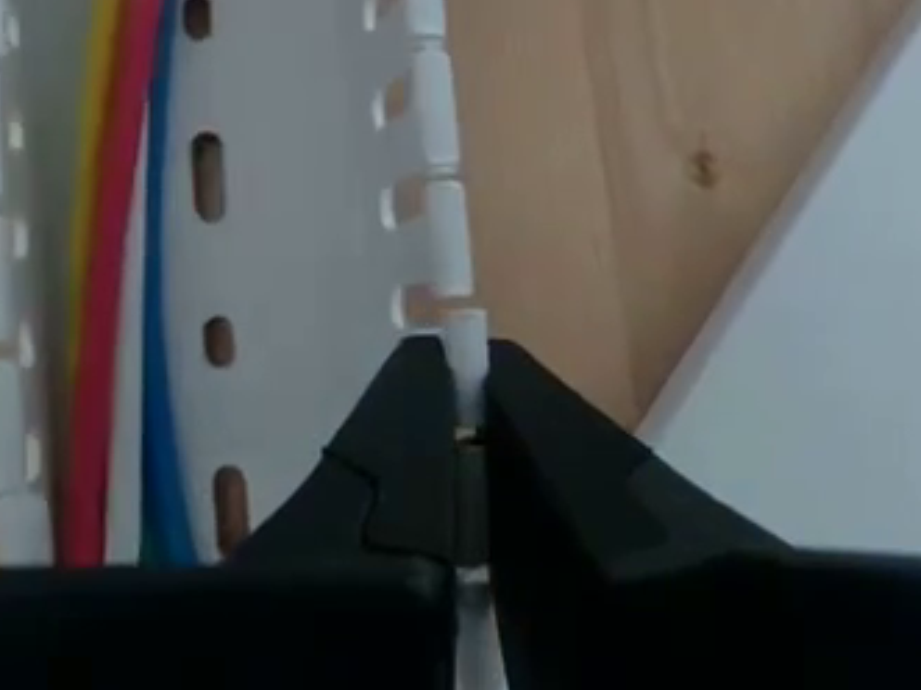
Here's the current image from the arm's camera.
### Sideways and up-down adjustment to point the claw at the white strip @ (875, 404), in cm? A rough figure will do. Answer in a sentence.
Adjust 7 cm right and 2 cm down.

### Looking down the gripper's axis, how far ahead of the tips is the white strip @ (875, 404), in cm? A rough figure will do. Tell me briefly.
Roughly 3 cm ahead of the tips.

